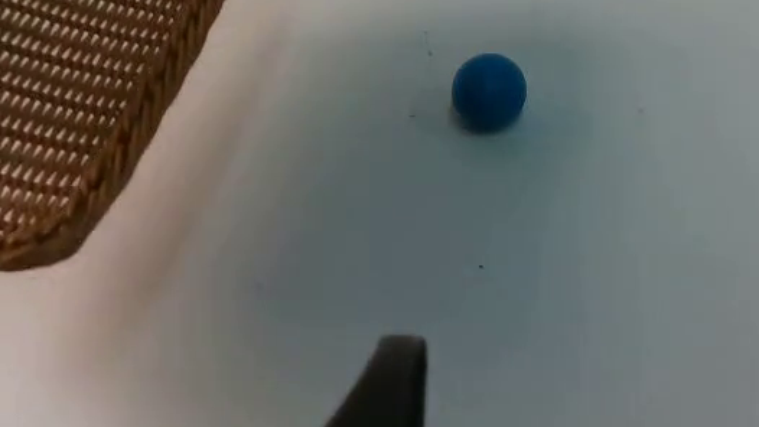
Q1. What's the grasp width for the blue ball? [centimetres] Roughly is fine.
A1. About 4 centimeters

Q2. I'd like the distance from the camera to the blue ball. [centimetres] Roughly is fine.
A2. About 50 centimeters

